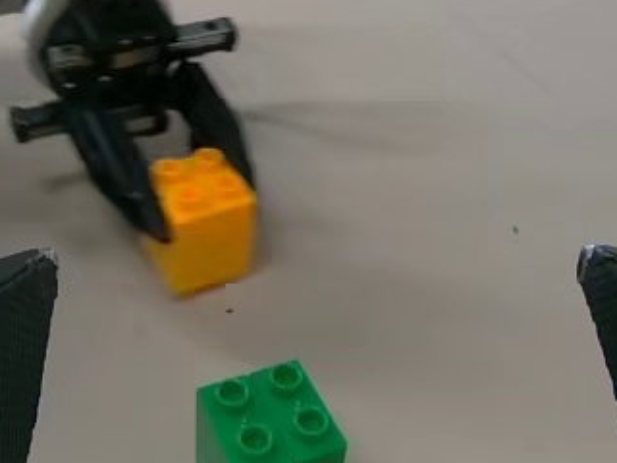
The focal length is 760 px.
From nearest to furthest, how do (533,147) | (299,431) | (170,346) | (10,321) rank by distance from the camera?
(10,321) < (299,431) < (170,346) < (533,147)

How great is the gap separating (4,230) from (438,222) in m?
0.180

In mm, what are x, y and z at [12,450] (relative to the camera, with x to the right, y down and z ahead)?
(-32, 24, 82)

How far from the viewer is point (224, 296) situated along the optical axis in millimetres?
283

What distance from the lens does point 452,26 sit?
0.491 metres

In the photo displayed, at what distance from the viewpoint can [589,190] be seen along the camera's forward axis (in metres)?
0.364

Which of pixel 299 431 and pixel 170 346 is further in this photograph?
pixel 170 346

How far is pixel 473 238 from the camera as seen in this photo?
0.326 metres

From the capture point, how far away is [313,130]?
376mm

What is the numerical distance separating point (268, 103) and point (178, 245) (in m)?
0.148

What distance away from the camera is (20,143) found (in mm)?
313

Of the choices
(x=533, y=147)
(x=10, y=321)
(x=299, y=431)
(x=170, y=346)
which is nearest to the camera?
(x=10, y=321)

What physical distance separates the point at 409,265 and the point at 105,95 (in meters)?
0.141

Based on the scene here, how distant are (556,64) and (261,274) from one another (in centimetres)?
26.4

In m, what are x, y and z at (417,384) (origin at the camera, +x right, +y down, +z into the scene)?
(0.036, 0.051, 0.262)

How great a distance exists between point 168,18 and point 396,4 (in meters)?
0.247

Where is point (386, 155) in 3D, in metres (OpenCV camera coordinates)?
(0.037, -0.037, 0.366)

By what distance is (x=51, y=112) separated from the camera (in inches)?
12.05

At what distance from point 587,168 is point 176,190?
0.699 ft

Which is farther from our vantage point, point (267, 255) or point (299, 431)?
point (267, 255)

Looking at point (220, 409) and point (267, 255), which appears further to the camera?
point (267, 255)

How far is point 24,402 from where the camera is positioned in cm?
8.6

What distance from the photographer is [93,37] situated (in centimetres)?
28.1
